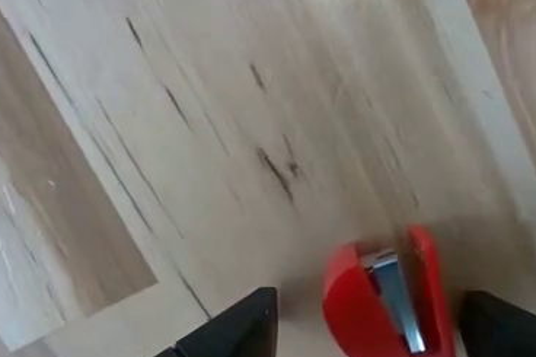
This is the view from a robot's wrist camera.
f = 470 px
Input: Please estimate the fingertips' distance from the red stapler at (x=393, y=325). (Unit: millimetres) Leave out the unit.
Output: 14
